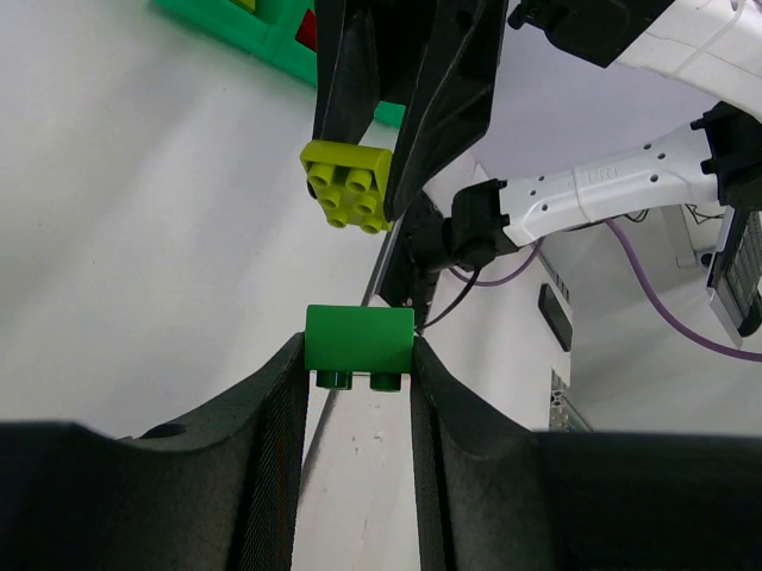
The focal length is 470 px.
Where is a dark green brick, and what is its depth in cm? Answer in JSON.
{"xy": [358, 339], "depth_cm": 13.2}
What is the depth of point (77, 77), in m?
0.341
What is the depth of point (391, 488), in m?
0.504
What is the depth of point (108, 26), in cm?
36.7
